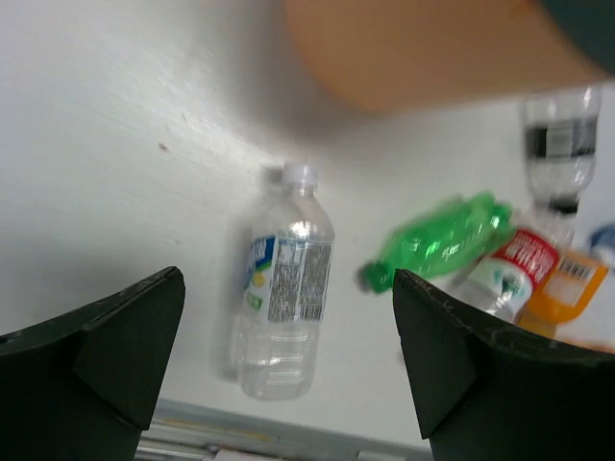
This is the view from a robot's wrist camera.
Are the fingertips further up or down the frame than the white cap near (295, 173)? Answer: down
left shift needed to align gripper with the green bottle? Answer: no
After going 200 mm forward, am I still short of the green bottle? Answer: no
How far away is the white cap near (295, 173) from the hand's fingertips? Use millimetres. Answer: 194 mm
